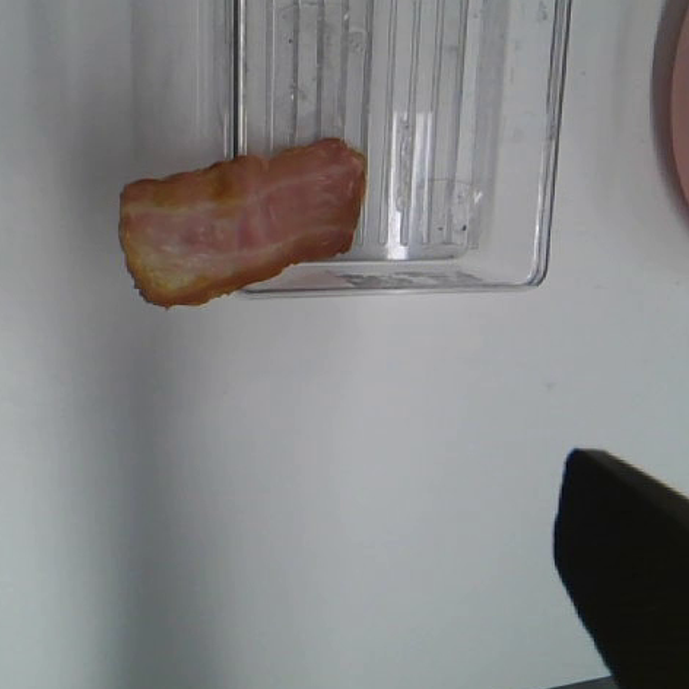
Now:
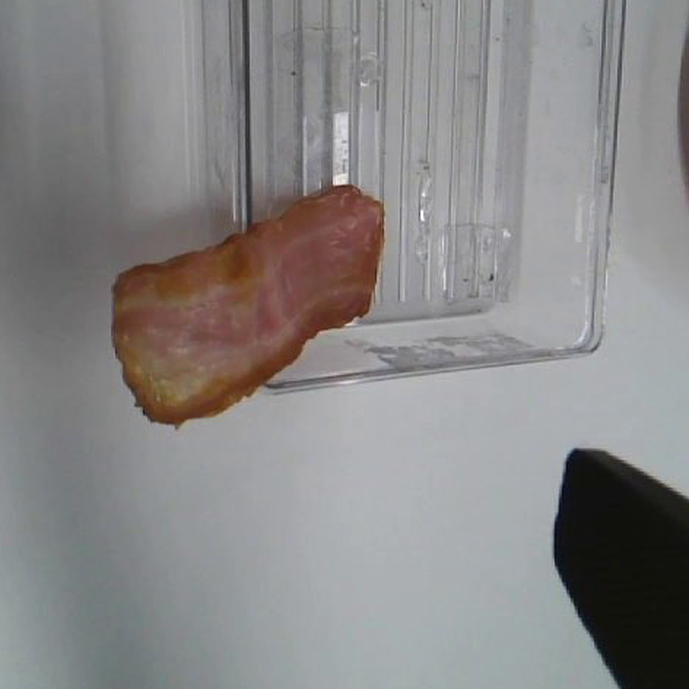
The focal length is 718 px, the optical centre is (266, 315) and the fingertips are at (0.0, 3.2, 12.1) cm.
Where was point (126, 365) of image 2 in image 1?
[128, 256]
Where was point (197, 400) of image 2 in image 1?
[185, 291]
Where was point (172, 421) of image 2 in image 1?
[164, 304]
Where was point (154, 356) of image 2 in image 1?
[150, 251]
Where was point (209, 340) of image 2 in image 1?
[196, 244]
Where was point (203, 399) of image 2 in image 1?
[190, 290]
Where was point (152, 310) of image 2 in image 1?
[150, 214]
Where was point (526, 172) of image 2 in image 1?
[498, 136]
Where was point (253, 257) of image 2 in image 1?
[237, 183]
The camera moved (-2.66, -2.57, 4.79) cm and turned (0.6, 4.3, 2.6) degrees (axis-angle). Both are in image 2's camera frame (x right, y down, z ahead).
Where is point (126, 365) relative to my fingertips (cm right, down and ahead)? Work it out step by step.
Match in image 1: (128, 256)
Lens distortion: small
Without the rotation = (128, 256) rotated by (-0.6, -4.3, -2.6) degrees = (69, 270)
Disparity in y = 270 - 365 = -95 px
Pixels from centre = 270 - 315 = -45 px
Depth = (focal length * move down - pixels from centre * move ahead) / disparity = (718 * (-2.57) - (-45) * 4.79) / (-95) = (-1845.26 - (-215.55)) / (-95) = -1629.71 / (-95) = 17.2 cm
Right of the camera = (x - centre x) * depth / focal length = (126 - 266) * 17.2 / 718 = -3.4 cm
Down from the camera = (y - centre y) * depth / focal length = (365 - 315) * 17.2 / 718 = 1.2 cm
From the fingertips = (right, down, depth) - fingertips = (-3.4, 1.2, 17.2) - (0.0, 3.2, 12.1) = (-3.4, -2.0, 5.1) cm
Between the fingers? no
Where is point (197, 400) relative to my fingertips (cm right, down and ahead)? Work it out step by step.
Match in image 1: (185, 291)
Lens distortion: small
Without the rotation = (185, 291) rotated by (-0.6, -4.3, -2.6) degrees = (129, 303)
Disparity in y = 303 - 400 = -97 px
Pixels from centre = 303 - 315 = -12 px
Depth = (focal length * move down - pixels from centre * move ahead) / disparity = (718 * (-2.57) - (-12) * 4.79) / (-97) = (-1845.26 - (-57.48)) / (-97) = -1787.78 / (-97) = 18.4 cm
Right of the camera = (x - centre x) * depth / focal length = (197 - 266) * 18.4 / 718 = -1.8 cm
Down from the camera = (y - centre y) * depth / focal length = (400 - 315) * 18.4 / 718 = 2.2 cm
From the fingertips = (right, down, depth) - fingertips = (-1.8, 2.2, 18.4) - (0.0, 3.2, 12.1) = (-1.8, -1.0, 6.3) cm
Between the fingers? no
